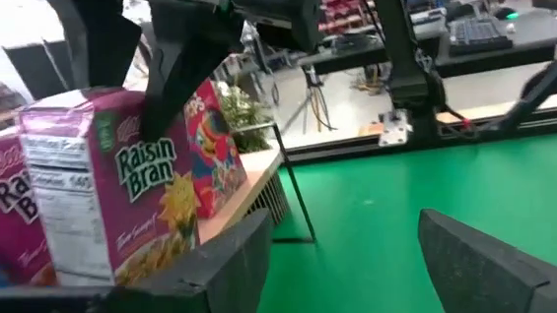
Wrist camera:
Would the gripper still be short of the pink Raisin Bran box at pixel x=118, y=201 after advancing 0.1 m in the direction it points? No
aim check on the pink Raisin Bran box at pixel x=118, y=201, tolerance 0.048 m No
